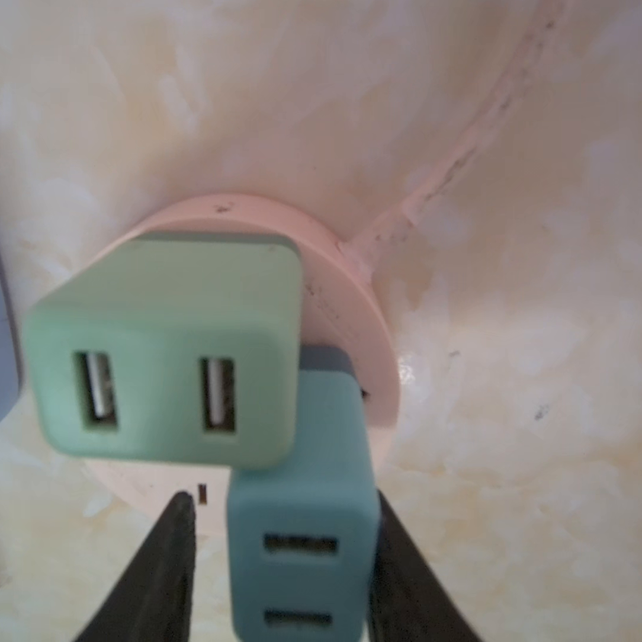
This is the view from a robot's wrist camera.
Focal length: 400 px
Stretching a string straight from the camera to each, which of the darker teal plug or the round pink socket needs less string? Answer: The darker teal plug.
With y measured upward from the image's bottom edge, is the y of the darker teal plug greater than the y of the round pink socket? Answer: No.
